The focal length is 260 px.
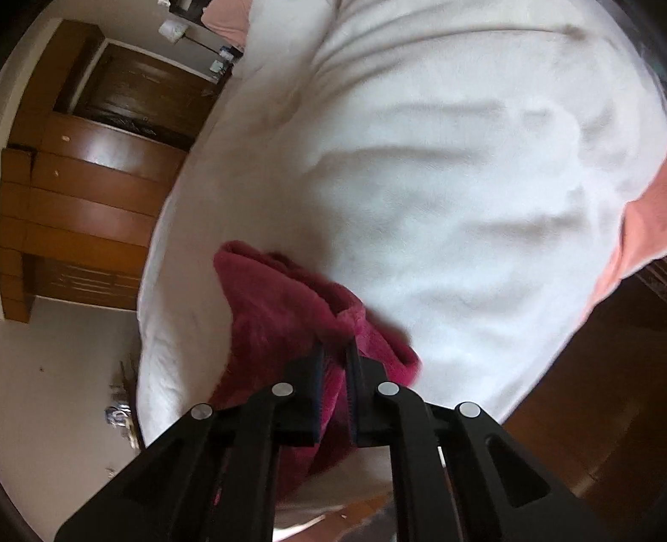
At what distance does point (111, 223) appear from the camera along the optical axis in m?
1.928

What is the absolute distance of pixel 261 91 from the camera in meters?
0.398

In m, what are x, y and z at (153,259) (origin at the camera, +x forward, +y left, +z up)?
(1.302, 1.082, 0.075)

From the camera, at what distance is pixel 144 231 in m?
2.234

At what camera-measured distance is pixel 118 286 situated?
2.637 m

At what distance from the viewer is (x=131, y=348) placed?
260.9cm

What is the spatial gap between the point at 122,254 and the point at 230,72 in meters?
2.238

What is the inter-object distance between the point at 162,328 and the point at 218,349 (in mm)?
341

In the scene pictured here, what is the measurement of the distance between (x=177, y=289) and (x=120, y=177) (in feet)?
7.471

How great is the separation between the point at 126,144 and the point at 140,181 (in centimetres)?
41.7

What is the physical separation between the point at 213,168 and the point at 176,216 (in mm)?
200

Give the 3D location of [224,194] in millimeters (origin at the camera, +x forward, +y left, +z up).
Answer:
(414, 188, 133)

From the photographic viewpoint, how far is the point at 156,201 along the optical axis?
2.161 m

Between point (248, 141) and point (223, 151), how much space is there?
0.084 metres

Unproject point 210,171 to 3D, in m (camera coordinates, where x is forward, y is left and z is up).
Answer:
(0.464, 0.251, 0.203)

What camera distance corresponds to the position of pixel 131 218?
2.061 meters

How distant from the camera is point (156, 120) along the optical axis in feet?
7.117

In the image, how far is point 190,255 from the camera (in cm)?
49.8
